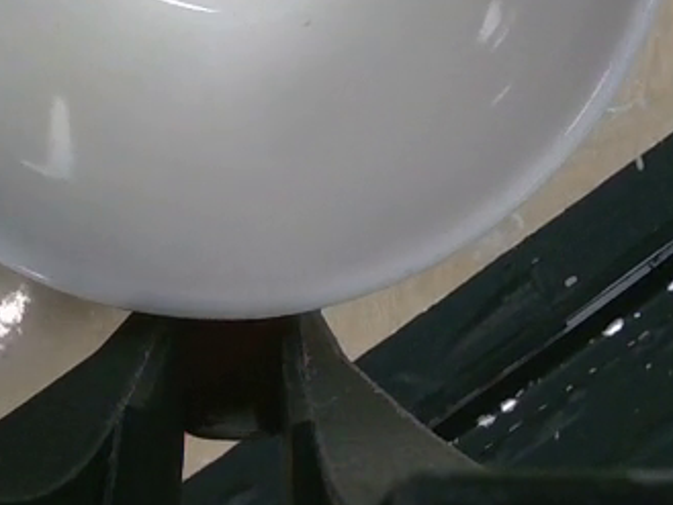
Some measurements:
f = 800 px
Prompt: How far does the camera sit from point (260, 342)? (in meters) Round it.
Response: Along the camera's viewing axis, point (260, 342) is 0.12 meters out.

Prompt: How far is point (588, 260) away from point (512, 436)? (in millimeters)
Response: The vector from point (588, 260) to point (512, 436) has a length of 61 millimeters.

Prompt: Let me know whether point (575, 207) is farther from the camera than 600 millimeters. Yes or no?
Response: No.

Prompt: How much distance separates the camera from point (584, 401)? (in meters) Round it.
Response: Point (584, 401) lies at roughly 0.27 meters from the camera.

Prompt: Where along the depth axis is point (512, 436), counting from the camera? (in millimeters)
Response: Point (512, 436) appears at a camera distance of 265 millimeters.

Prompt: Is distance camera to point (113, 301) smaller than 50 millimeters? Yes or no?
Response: No.

